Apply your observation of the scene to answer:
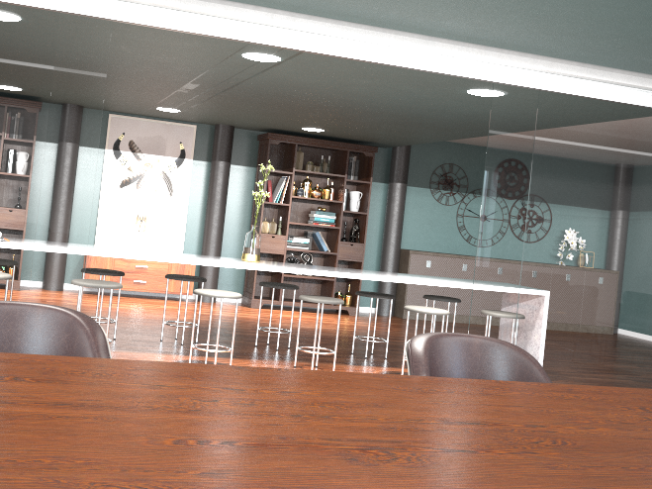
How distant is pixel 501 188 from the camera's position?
4762mm

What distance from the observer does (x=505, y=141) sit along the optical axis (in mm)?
4755

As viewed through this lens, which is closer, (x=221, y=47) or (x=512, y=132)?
(x=512, y=132)

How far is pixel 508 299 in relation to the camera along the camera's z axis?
189 inches

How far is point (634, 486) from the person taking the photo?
51.1 inches

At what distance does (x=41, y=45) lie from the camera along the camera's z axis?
3923mm

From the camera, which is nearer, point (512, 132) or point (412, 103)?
point (512, 132)

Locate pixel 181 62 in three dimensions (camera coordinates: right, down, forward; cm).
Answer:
(-100, -125, 597)

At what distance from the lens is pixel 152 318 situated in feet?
26.4

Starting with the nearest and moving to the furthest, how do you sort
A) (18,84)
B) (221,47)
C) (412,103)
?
(18,84)
(221,47)
(412,103)

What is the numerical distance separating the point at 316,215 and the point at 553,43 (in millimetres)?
5986

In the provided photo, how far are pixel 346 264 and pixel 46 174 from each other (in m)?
6.89

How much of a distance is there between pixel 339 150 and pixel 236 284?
1.99 metres

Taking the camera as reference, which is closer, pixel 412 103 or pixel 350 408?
pixel 350 408

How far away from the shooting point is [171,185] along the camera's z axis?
392 inches

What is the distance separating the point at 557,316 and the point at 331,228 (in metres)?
5.38

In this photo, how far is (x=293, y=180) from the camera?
32.6 feet

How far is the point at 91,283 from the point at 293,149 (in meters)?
4.91

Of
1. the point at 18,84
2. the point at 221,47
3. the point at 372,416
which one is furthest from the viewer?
the point at 221,47

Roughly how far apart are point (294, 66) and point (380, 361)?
2.52 m

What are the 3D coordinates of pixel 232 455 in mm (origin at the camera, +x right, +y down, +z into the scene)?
(-127, 287, 1203)

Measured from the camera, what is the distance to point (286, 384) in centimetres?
176

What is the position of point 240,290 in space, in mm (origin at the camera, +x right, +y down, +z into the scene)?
(-1003, 540, 10328)
